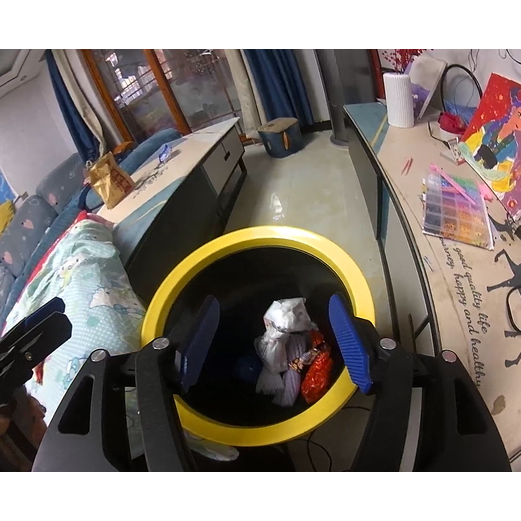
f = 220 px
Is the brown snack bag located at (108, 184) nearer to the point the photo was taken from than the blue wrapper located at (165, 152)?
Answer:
Yes
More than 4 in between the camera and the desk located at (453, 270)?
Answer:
Yes
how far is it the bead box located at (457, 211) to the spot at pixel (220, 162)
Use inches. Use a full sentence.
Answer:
The distance of the bead box located at (457, 211) from the spot at pixel (220, 162) is about 44.3 in.
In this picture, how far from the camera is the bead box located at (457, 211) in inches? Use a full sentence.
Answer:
The distance between the lens and the bead box located at (457, 211) is 10.5 in.
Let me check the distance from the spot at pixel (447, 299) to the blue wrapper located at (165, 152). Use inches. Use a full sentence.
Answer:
As the crow flies, the spot at pixel (447, 299) to the blue wrapper located at (165, 152) is 51.8 in.
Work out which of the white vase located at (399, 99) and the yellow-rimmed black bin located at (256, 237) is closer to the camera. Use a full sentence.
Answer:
Measured from the camera, the closer of the white vase located at (399, 99) and the yellow-rimmed black bin located at (256, 237) is the yellow-rimmed black bin.
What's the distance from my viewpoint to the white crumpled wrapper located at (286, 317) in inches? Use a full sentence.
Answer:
The white crumpled wrapper located at (286, 317) is at a depth of 12.1 in.
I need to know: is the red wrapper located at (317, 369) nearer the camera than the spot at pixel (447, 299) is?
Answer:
No
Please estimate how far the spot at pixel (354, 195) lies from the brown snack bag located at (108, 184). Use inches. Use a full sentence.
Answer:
The actual distance between the spot at pixel (354, 195) and the brown snack bag located at (108, 184) is close to 48.8 in.
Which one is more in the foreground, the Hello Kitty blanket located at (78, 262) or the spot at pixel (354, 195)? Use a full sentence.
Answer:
Comparing the Hello Kitty blanket located at (78, 262) with the spot at pixel (354, 195), the nearer to the camera is the Hello Kitty blanket located at (78, 262).
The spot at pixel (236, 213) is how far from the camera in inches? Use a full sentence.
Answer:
The spot at pixel (236, 213) lies at roughly 49.9 in from the camera.
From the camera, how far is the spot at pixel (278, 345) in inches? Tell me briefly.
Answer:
The depth of the spot at pixel (278, 345) is 14.3 in.
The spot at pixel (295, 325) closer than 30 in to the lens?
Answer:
Yes
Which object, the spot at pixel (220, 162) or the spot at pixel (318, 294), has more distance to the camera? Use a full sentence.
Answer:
Comparing the spot at pixel (220, 162) with the spot at pixel (318, 294), the object at greater depth is the spot at pixel (220, 162).
